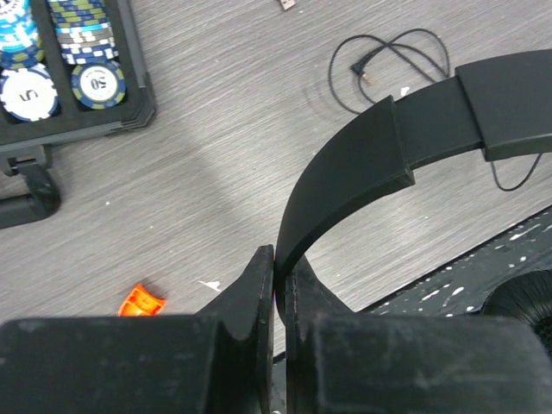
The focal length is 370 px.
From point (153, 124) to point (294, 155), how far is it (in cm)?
13.9

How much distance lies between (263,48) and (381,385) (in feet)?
1.221

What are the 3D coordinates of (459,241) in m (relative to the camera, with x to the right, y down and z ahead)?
(0.206, 0.039, 0.412)

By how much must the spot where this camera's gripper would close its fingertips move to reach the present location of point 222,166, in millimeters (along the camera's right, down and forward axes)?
(-53, -58, 217)

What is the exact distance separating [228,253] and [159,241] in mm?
68

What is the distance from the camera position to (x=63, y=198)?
34.8 centimetres

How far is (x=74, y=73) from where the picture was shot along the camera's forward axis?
294 millimetres

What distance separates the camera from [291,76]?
1.207ft

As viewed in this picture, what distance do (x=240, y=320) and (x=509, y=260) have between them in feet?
1.465

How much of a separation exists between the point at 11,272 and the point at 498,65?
408 mm

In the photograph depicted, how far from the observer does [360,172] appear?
0.082 m

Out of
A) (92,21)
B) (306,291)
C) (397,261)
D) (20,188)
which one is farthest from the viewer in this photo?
(397,261)

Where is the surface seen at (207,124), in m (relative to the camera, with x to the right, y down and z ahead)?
(-0.066, -0.079, 0.361)

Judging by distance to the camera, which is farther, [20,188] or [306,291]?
[20,188]

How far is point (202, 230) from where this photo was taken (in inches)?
14.55

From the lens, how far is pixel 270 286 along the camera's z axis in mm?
100

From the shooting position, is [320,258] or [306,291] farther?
[320,258]

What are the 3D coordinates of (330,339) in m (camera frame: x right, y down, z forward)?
(0.005, 0.012, 0.033)

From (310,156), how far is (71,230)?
240 mm

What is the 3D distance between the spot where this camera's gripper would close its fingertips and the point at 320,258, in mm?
248

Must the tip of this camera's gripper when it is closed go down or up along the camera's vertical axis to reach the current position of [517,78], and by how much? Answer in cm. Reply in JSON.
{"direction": "up", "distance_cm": 4.4}

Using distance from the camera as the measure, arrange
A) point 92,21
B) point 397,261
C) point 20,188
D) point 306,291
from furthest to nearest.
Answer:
point 397,261 → point 20,188 → point 92,21 → point 306,291

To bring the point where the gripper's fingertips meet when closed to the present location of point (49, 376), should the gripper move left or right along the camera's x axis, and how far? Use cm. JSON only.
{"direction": "left", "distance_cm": 2.0}

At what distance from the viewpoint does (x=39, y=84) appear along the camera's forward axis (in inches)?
11.42

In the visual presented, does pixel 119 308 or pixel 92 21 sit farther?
pixel 119 308

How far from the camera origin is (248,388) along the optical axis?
55mm

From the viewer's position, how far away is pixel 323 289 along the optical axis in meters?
0.096
